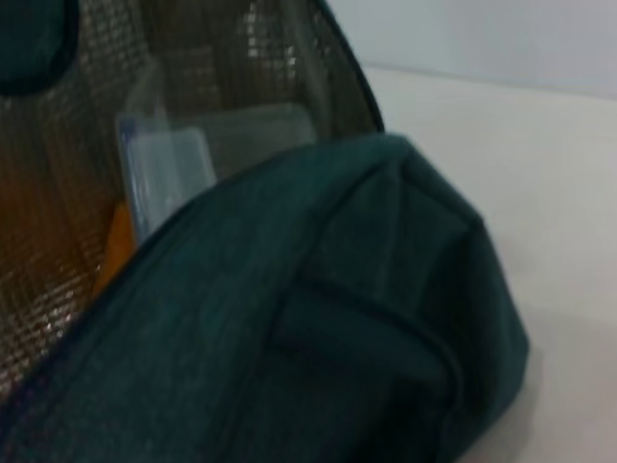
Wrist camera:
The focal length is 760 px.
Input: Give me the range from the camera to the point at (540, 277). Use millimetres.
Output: 406 millimeters
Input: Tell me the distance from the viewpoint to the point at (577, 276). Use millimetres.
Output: 398 millimeters
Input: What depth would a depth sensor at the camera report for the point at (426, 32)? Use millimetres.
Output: 625 millimeters
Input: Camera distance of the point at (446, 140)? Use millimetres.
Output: 569 millimeters
